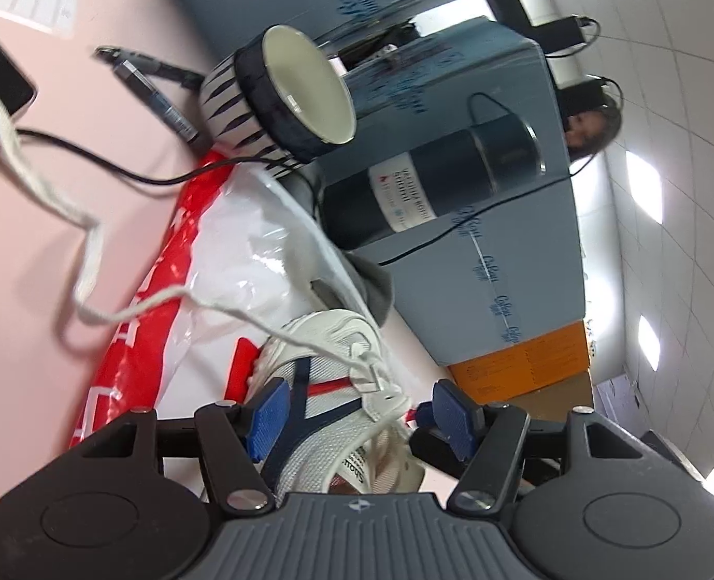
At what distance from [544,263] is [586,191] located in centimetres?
446.9

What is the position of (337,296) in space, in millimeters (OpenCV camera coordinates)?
(-16, 6, 315)

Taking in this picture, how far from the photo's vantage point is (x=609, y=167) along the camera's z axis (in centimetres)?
372.9

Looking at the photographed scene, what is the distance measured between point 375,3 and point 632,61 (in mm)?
3312

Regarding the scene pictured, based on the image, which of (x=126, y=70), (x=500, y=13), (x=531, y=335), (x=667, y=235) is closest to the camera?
(x=126, y=70)

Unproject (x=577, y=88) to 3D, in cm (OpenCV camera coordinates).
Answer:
(26.8, -24.7, 37.1)

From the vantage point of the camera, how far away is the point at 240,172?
9.88 inches

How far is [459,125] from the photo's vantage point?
34.0cm

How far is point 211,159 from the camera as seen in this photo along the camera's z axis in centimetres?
23.7

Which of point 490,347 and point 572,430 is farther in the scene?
point 490,347

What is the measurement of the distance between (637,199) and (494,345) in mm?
3981

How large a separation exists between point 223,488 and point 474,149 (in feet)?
1.00

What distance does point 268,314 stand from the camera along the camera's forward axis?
0.25 m

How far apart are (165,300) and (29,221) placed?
73mm

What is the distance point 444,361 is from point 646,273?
174.18 inches

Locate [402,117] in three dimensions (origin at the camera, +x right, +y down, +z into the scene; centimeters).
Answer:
(4.3, -16.4, 34.1)

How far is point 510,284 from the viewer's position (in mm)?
518

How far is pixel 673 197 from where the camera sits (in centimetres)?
248.1

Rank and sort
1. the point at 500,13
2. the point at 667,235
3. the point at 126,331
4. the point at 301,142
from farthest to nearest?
the point at 667,235 → the point at 500,13 → the point at 301,142 → the point at 126,331

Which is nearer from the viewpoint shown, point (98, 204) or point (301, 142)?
point (98, 204)

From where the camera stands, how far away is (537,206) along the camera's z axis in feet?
1.37

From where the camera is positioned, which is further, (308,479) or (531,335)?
(531,335)

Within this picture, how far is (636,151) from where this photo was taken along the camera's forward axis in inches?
113.04
